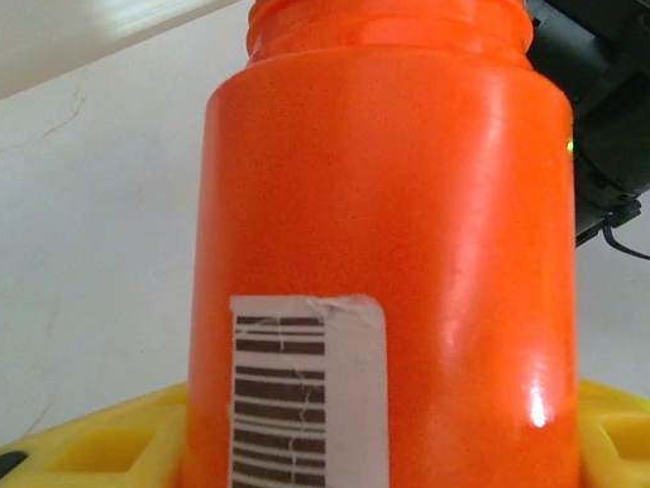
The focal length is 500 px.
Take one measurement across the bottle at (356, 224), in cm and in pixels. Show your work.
Physical span: about 4.9 cm
Edges: (199, 224), (573, 224)
Span in pixels = 573 - 199 = 374 px
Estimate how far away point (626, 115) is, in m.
0.223
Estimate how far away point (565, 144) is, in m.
0.066
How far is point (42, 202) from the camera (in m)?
0.378
